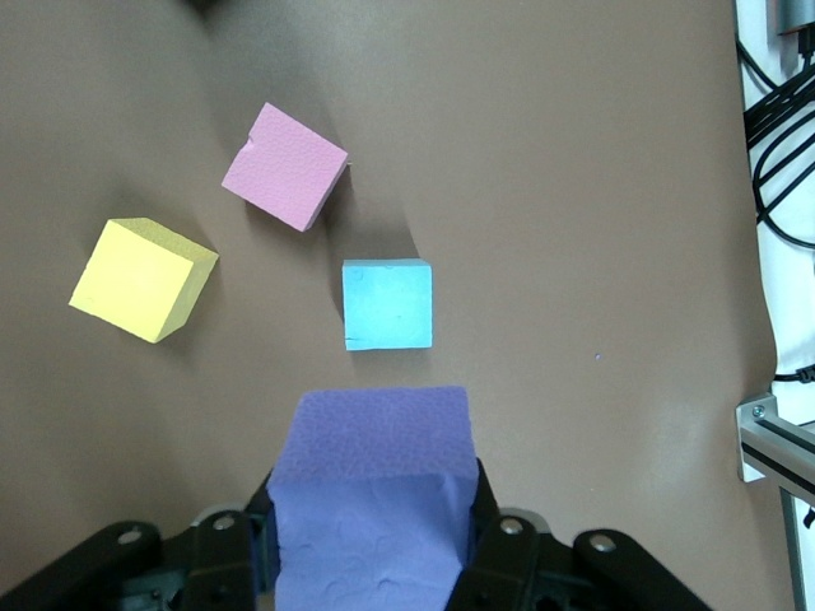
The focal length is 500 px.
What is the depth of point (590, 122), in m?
0.393
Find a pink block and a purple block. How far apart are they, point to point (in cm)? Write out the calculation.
Pink block: pixel (287, 171), depth: about 31.8 cm
Purple block: pixel (375, 477), depth: about 12.6 cm
Gap in the image plane: about 15.1 cm
Depth gap = 31.8 - 12.6 = 19.2 cm
Straight-line distance = sqrt(gap in the image plane^2 + depth gap^2) = sqrt(15.1^2 + 19.2^2) = 24.4 cm
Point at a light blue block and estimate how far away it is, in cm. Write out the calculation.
Location: (386, 293)
Opposite edges: (386, 260), (389, 348)
Span in the image = sqrt((389 - 386)^2 + (348 - 260)^2) = 88 px
Physical span: about 6.1 cm
Distance = focal length * physical span / span in the image = 500 * 6.1 / 88 = 34.7 cm
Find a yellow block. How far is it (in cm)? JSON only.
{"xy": [143, 280], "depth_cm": 32.2}
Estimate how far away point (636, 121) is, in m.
0.396
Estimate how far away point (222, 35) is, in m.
0.353
